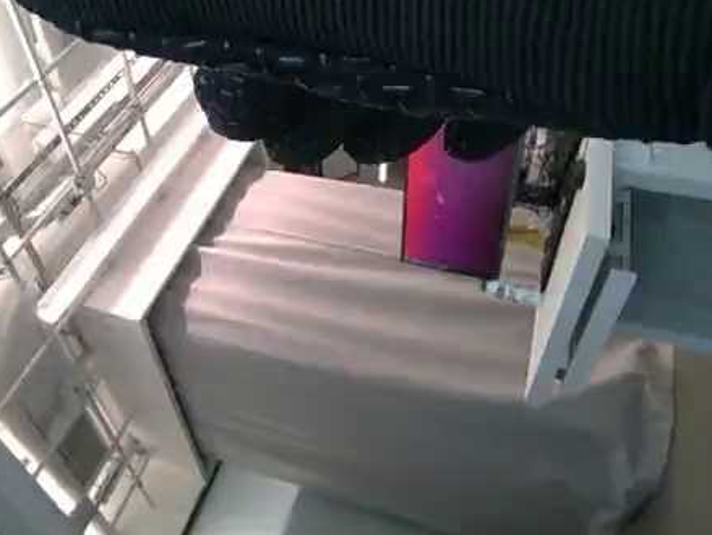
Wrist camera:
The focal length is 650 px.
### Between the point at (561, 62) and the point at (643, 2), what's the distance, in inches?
0.3 inches

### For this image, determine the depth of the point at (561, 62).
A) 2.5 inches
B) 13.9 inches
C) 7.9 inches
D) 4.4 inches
A

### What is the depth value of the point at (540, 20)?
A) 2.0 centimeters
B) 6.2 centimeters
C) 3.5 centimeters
B

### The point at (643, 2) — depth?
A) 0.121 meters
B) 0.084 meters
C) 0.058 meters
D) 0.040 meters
C

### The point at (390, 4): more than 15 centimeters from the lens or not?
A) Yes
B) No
B

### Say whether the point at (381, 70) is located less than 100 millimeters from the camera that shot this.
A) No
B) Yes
B

